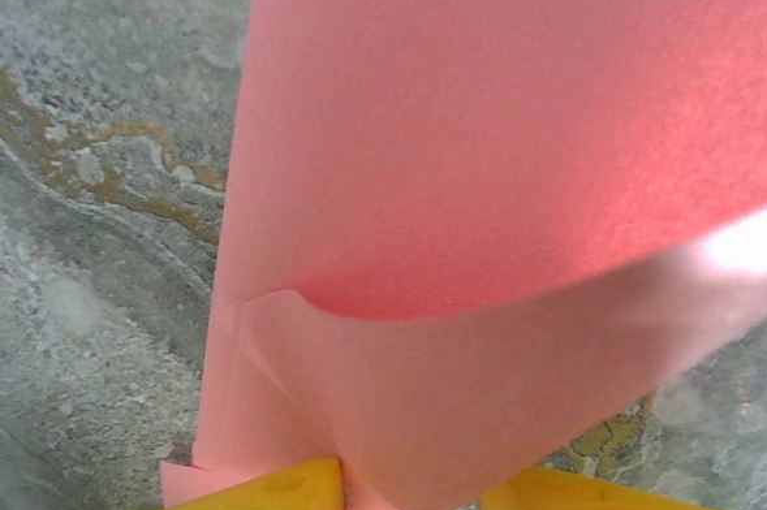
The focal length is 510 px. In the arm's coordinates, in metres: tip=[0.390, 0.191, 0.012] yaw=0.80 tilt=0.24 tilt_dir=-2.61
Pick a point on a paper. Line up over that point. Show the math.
Paper: pixel (461, 146)
Going straight down, the gripper lands at: (424, 479)
Error right in the picture ≈ 0.007 m
Error up in the picture ≈ 0.060 m
Picture right, in the arm's axes = (cos(yaw), sin(yaw)) = (cos(0.80), sin(0.80)) = (0.697, 0.717)
Picture up, in the arm's axes = (-sin(yaw), cos(yaw)) = (-0.717, 0.697)
Move = error right * picture right + error up * picture up = 0.007 * (0.697, 0.717) + 0.060 * (-0.717, 0.697) = (-0.038, 0.047) m
Goal = tip + move = (0.390, 0.191) + (-0.038, 0.047) = (0.352, 0.238) m
Distance to move = sqrt((-0.038)^2 + 0.047^2) = 0.060 m
Lined up before the move (within 0.02 m)? 0.060 >= 0.02, so no
